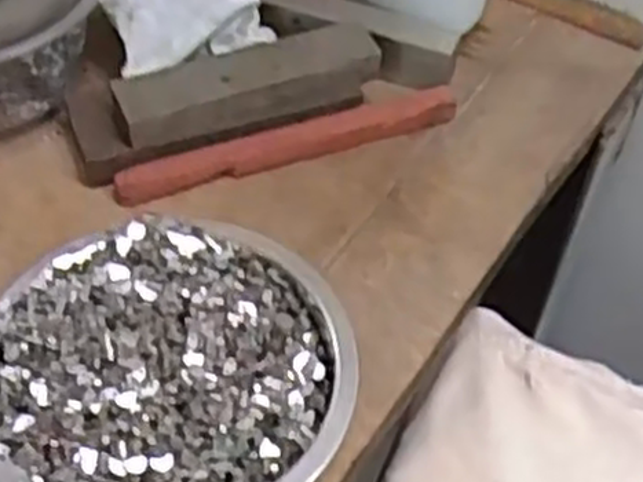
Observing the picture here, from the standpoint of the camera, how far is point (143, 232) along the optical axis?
1.169 ft

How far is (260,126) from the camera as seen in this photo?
41.9 centimetres

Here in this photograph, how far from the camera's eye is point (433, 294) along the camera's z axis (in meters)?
0.381

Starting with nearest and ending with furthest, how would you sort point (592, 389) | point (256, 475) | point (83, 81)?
point (256, 475) < point (592, 389) < point (83, 81)

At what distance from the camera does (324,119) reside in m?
0.426

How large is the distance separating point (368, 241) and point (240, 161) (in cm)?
6.3

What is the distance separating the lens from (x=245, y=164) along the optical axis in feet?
1.358

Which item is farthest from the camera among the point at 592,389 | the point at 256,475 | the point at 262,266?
the point at 592,389

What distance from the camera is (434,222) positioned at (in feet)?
1.316

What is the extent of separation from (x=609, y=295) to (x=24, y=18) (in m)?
0.376

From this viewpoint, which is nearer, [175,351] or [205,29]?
[175,351]

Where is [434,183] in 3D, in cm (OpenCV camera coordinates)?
(4.6, -2.3, 41.5)

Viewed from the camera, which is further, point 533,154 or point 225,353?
point 533,154

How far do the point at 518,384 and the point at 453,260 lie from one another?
5.7cm

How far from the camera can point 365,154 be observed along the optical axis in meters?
0.426

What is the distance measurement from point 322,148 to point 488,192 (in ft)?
0.231

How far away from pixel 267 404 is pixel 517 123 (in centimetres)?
18.6

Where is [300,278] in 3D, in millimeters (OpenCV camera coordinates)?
(-7, 13, 356)

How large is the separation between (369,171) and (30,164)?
0.139m

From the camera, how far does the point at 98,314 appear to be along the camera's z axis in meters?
0.330

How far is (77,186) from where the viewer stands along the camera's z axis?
41.1 cm

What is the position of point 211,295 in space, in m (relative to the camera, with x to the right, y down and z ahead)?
(-0.037, 0.019, 0.343)
